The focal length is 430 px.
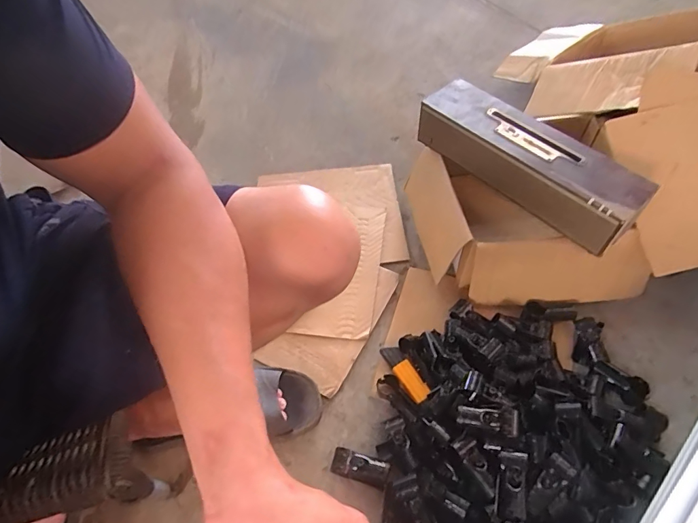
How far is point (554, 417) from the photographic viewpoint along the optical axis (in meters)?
0.572

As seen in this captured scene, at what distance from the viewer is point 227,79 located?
1.292 metres

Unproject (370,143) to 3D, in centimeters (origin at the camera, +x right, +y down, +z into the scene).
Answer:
(5.4, -29.1, 105.9)

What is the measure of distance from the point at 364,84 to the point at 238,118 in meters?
0.352

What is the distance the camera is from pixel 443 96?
0.760 metres

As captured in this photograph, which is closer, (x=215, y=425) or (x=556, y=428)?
(x=215, y=425)

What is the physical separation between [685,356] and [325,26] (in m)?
1.365

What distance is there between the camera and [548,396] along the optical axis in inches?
23.67

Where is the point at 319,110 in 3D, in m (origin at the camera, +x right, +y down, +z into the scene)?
(-0.076, -0.382, 1.085)

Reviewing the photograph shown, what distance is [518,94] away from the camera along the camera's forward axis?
1064 millimetres

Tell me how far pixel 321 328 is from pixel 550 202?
42.3cm

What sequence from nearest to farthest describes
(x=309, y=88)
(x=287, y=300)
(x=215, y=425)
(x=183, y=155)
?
(x=215, y=425) → (x=183, y=155) → (x=287, y=300) → (x=309, y=88)

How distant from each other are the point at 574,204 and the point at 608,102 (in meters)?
0.371

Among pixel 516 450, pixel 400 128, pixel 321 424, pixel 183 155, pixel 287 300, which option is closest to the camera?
pixel 183 155

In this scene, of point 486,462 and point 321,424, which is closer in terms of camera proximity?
point 486,462

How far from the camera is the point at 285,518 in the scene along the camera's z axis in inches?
9.88

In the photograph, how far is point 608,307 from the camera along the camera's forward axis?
0.742 meters

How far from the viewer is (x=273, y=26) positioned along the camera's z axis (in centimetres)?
144.3

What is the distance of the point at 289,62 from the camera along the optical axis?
1284 millimetres

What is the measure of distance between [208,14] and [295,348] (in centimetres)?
148.5

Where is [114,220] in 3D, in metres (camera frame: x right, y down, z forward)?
(-0.182, -0.032, 0.335)

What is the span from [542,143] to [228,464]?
0.641m

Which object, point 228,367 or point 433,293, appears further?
point 433,293
